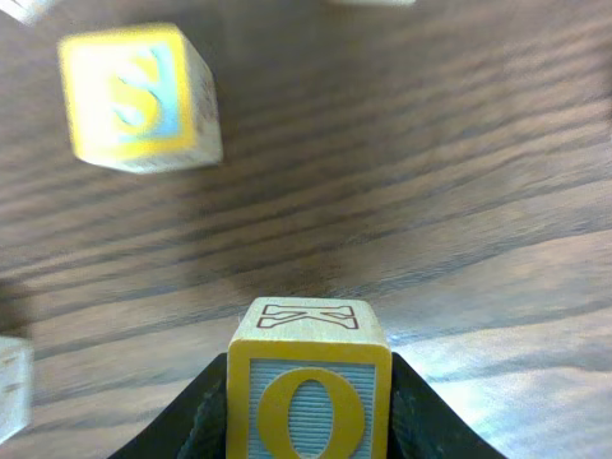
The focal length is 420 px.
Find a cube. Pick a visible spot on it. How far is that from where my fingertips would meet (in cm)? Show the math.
Where the fingertips would meet: pixel (298, 376), depth ≈ 9.5 cm
Cube: pixel (309, 351), depth ≈ 7.4 cm
Forward = object depth - fingertip depth = 7.4 - 9.5 = -2.1 cm
Right of the fingertips ≈ 0.2 cm
Down from the fingertips ≈ -1.2 cm
Distance = √(forward² + right² + down²) = √((-2.1)² + 0.2² + (-1.2)²) = 2.4 cm
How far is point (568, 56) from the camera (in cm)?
12.7
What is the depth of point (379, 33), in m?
0.128
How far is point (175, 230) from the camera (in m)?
0.133
